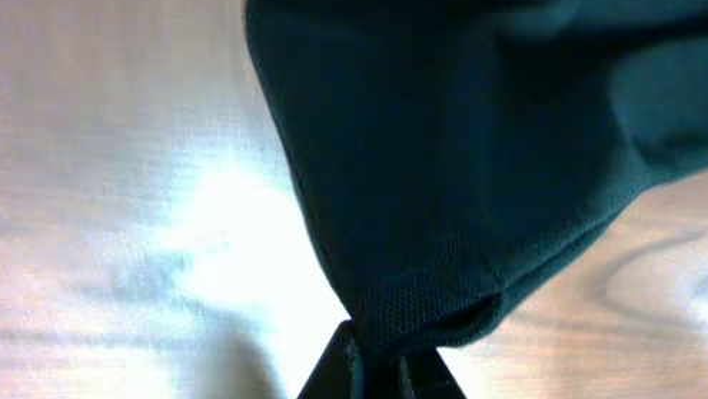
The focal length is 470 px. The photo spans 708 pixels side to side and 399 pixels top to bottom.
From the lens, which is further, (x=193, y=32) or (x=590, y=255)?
(x=590, y=255)

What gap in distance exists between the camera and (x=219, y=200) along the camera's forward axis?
0.27 m

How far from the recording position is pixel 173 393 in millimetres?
307

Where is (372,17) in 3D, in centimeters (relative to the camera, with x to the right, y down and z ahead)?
(1.0, -9.9, 24.9)

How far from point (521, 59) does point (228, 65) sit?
0.17 meters

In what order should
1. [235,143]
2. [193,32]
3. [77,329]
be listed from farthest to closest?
[77,329]
[235,143]
[193,32]

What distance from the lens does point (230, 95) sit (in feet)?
0.84

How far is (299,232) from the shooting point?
0.28 meters

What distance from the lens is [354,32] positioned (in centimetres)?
24.8

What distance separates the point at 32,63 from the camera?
23.9 centimetres

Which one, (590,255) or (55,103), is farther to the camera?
(590,255)

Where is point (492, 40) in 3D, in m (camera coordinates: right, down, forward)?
(0.079, -0.091, 0.258)

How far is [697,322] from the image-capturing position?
0.35m

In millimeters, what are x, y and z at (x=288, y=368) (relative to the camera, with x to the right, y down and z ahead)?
(-43, 111, 313)

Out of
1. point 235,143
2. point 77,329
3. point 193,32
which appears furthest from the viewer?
point 77,329

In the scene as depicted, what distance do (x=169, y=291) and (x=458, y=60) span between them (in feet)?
0.71

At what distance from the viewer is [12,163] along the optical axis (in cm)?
25.2

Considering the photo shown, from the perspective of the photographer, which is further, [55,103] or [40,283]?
[40,283]

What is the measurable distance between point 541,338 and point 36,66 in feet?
1.16

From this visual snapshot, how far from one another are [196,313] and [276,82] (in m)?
0.15

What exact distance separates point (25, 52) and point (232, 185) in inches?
4.73

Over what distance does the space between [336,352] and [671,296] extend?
1.187ft

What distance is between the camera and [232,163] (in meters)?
0.27
